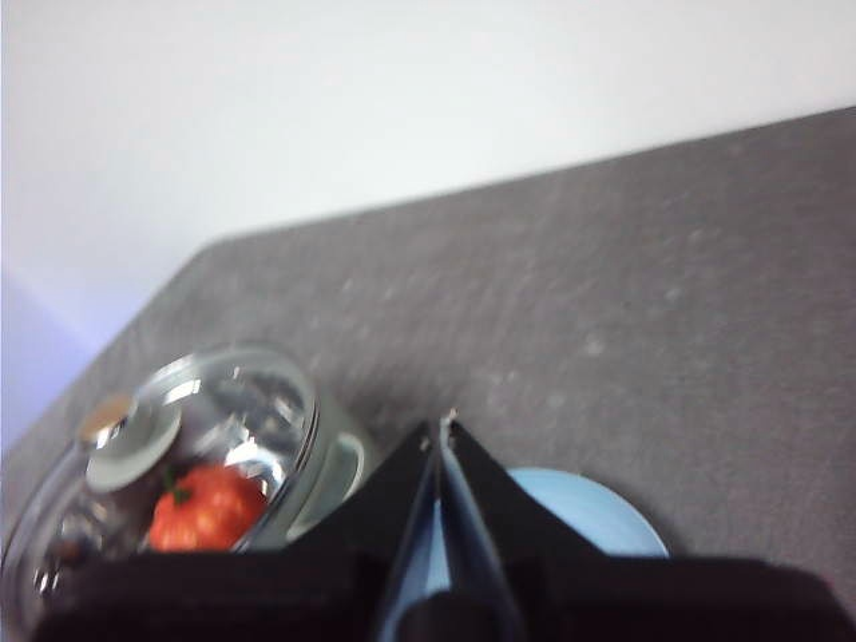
(1) Is it true that advancing the gripper 10 cm would make its fingertips undershoot the orange-red pumpkin at x=205, y=508? Return a boolean.
Solution: true
(2) Left or right: which way does the plate at x=589, y=514 travel to reach the orange-red pumpkin at x=205, y=508 in this shot?
Solution: left
